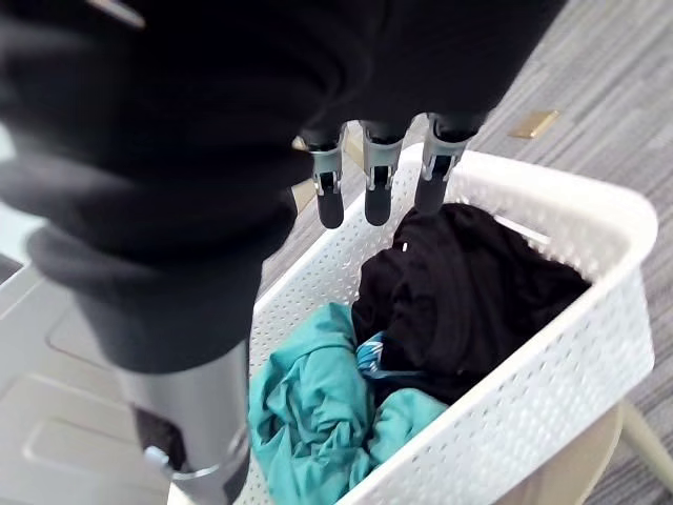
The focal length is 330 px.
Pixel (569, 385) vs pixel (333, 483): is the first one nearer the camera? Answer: yes
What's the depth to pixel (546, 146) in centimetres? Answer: 86.9 centimeters
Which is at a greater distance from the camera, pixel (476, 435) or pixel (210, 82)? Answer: pixel (476, 435)
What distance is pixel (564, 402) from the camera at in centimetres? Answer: 22.6 centimeters
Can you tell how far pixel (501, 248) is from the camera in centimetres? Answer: 27.6 centimeters
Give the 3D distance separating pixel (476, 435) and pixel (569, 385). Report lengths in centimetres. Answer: 7.0 centimeters
